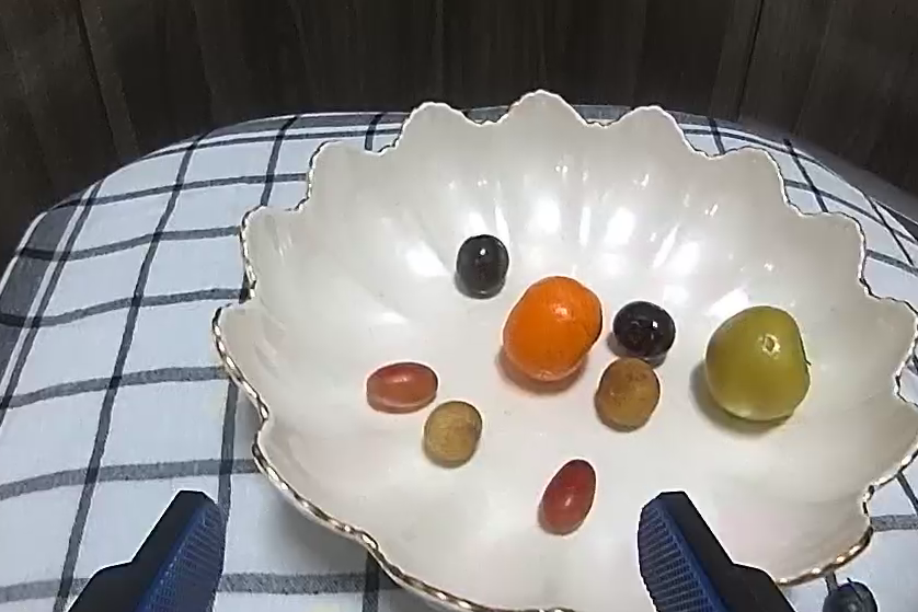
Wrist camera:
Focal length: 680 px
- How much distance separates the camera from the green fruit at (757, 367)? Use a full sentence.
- Along the camera's viewing axis, the green fruit at (757, 367) is 24.7 cm out.
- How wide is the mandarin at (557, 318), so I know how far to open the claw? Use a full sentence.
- The breadth of the mandarin at (557, 318) is about 3.6 cm.
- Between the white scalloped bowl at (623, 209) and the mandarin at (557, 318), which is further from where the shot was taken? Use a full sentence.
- Between the mandarin at (557, 318) and the white scalloped bowl at (623, 209), the one lying at greater depth is the white scalloped bowl.
